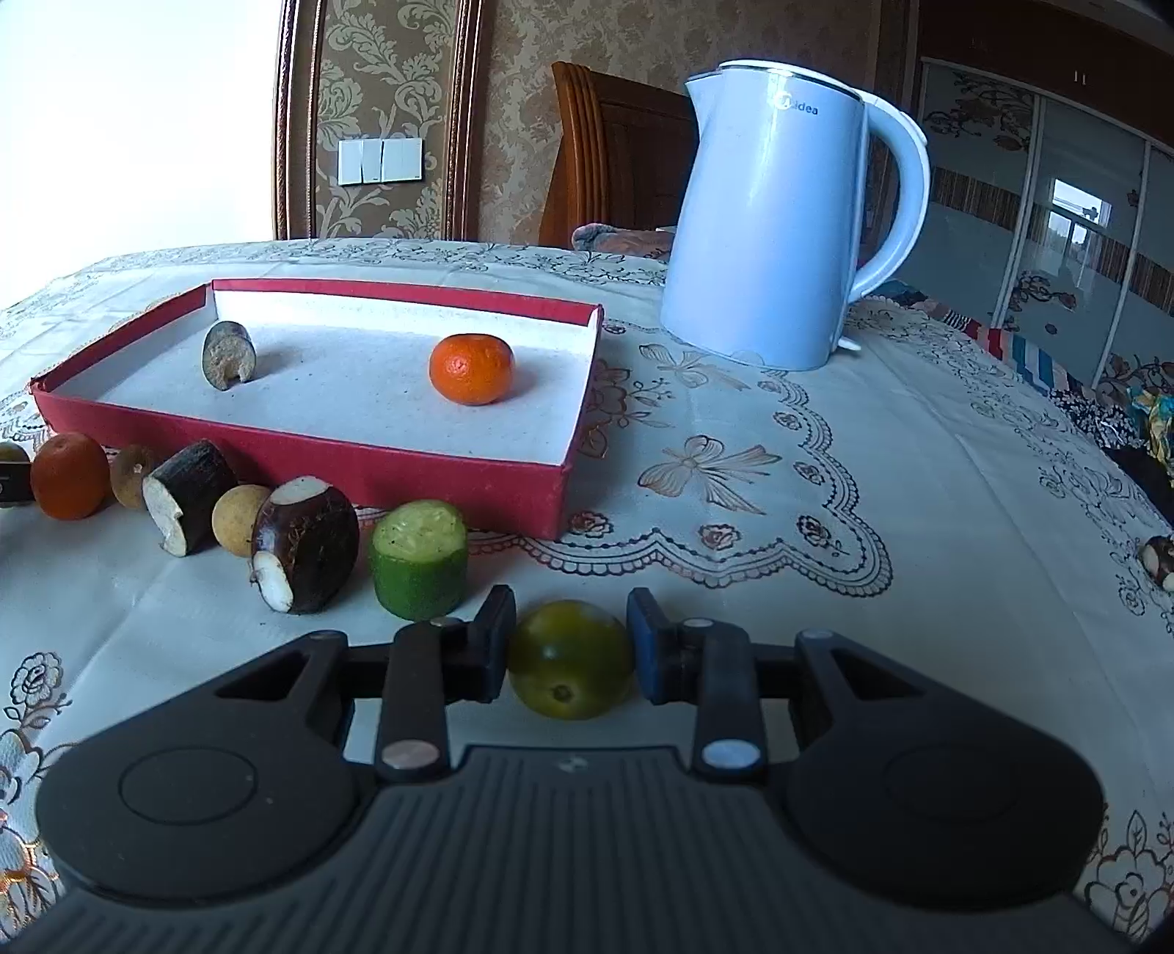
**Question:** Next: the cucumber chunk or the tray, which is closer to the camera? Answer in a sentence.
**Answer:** It looks like the cucumber chunk is nearer.

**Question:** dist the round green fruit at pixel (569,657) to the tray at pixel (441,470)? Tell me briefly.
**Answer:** ~3.5in

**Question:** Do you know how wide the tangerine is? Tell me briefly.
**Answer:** 1.7in or so.

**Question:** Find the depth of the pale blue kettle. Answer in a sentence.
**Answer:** Its depth is about 12.4in.

